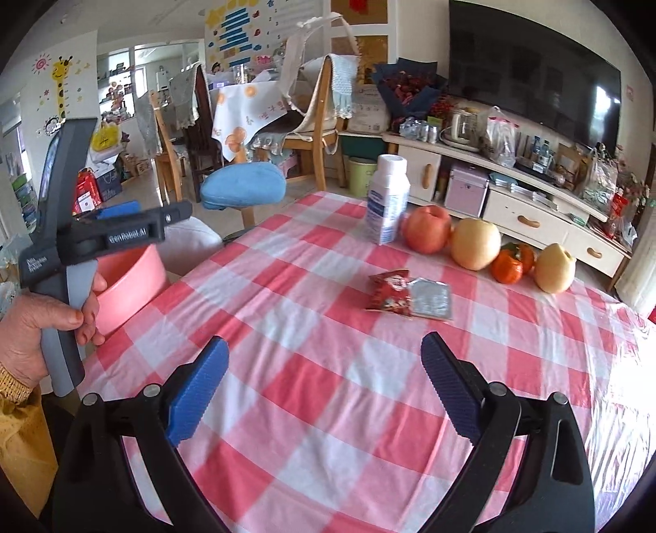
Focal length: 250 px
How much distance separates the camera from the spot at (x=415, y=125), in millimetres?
Roughly 1111 millimetres.
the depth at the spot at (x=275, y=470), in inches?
Roughly 5.8 inches.
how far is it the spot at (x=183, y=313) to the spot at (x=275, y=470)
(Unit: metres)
Roughly 0.213 metres.
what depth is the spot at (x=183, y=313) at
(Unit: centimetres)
Roughly 27.4 centimetres.
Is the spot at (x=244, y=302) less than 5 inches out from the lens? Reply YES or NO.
NO.
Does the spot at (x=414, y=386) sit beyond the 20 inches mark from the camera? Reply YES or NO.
NO.
